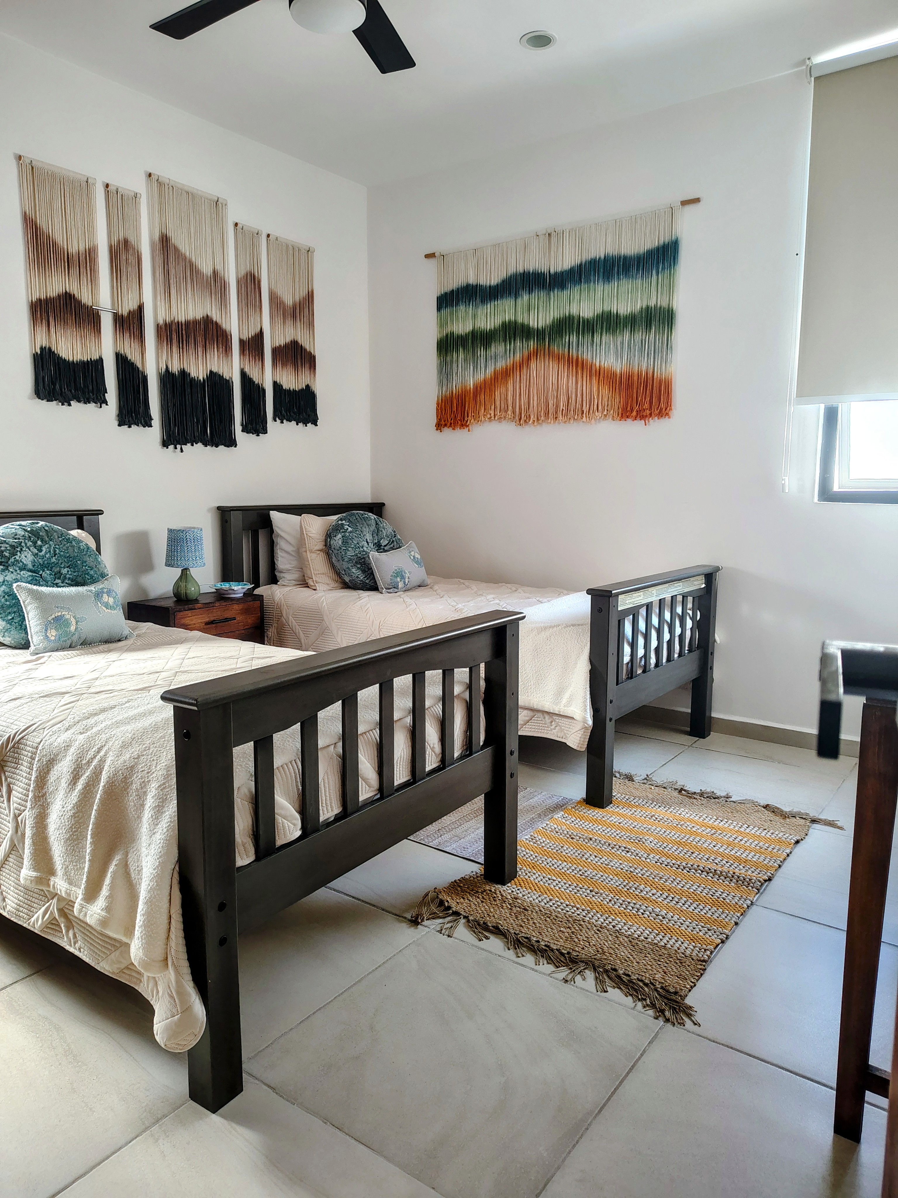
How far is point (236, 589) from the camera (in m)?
3.686
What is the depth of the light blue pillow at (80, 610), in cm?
252.8
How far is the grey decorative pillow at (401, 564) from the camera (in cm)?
399.0
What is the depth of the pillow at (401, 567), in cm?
399.0
